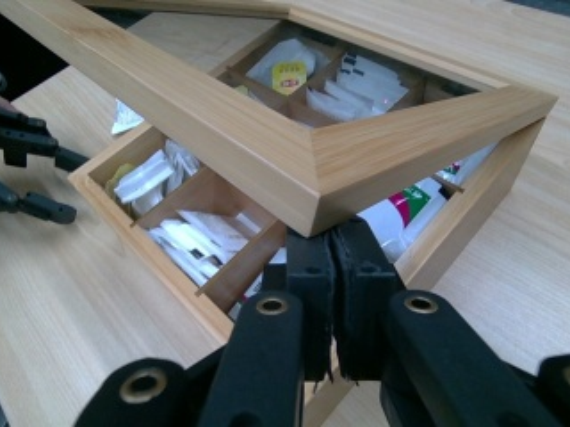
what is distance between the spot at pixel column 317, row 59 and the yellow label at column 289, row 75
3 cm
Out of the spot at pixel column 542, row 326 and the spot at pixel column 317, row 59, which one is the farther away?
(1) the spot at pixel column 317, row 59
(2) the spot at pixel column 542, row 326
1
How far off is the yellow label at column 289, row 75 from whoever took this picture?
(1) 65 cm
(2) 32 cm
2
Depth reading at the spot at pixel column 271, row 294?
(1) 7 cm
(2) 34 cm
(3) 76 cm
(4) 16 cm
1
